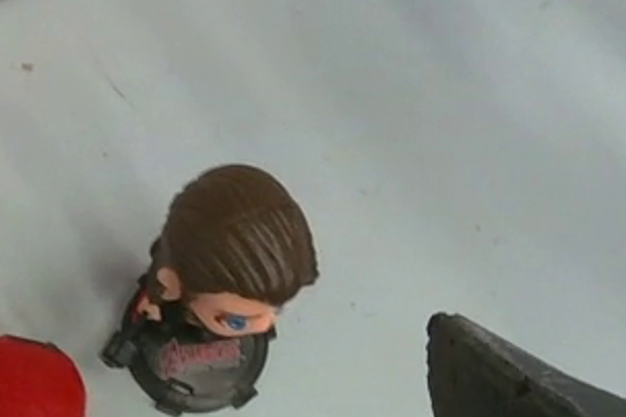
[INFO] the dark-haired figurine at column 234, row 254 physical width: 1.6 in
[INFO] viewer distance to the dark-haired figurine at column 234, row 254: 8.3 in
